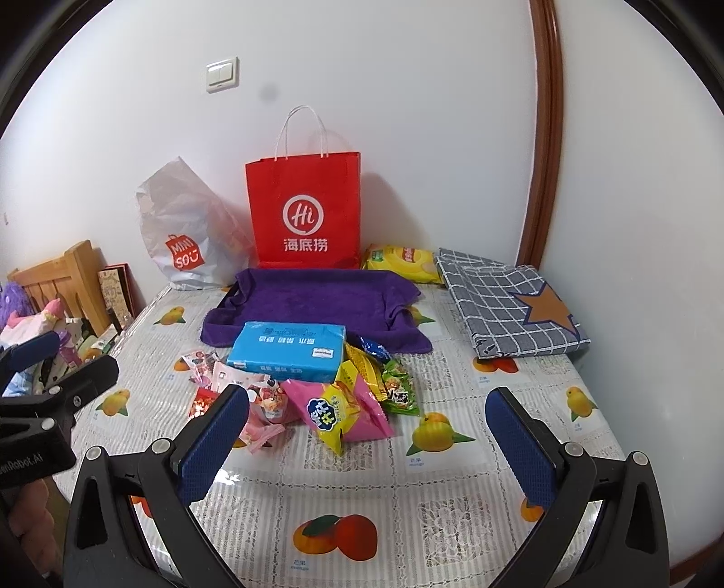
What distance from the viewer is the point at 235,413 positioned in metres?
0.093

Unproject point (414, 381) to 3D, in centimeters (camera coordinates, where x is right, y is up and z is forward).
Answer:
(6.7, -10.6, 38.6)

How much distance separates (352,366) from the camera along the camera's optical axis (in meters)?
0.338

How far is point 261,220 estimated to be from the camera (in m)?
0.531

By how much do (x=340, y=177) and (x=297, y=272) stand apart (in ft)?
0.723

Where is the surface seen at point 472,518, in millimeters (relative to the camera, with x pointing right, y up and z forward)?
(110, -221, 216)

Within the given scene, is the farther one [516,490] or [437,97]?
[437,97]

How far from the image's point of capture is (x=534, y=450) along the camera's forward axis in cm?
6.5

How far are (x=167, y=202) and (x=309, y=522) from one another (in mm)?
579

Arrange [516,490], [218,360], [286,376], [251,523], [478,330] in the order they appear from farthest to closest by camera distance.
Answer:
[478,330]
[218,360]
[286,376]
[516,490]
[251,523]

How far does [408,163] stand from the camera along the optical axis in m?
0.584

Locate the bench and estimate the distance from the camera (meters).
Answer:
(317, 480), 0.256 meters

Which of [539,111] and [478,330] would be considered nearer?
[478,330]

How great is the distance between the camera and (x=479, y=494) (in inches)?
9.40

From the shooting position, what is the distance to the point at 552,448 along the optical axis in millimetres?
62

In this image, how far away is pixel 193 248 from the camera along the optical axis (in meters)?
0.514

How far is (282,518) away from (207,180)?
72.8 cm

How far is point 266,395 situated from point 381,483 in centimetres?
15.7
